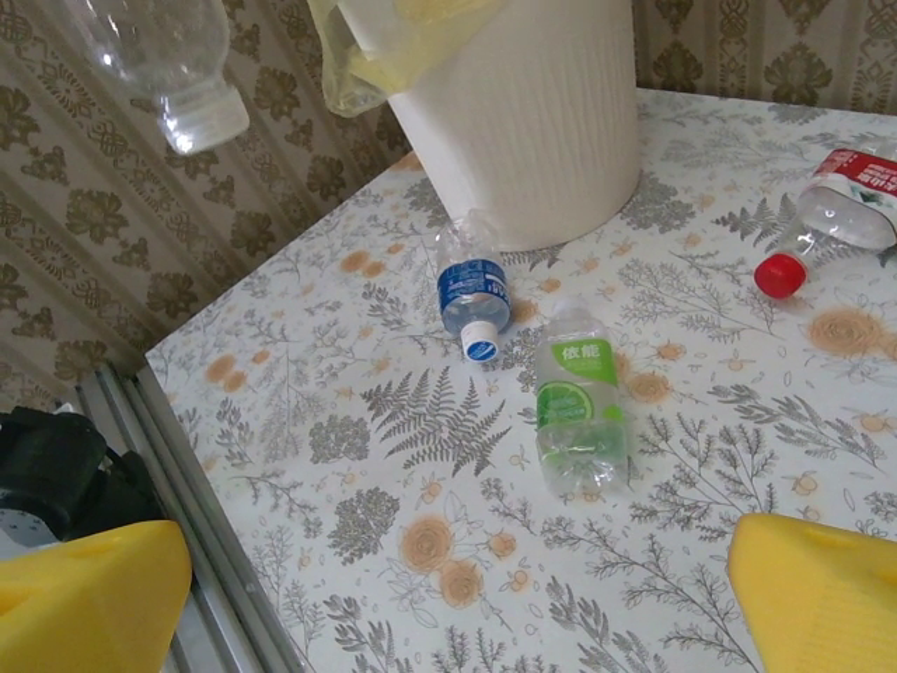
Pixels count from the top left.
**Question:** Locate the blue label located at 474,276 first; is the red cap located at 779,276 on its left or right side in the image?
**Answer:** right

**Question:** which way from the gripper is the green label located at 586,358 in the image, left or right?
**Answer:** right

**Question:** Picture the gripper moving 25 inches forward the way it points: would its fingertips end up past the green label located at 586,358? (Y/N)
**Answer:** Y

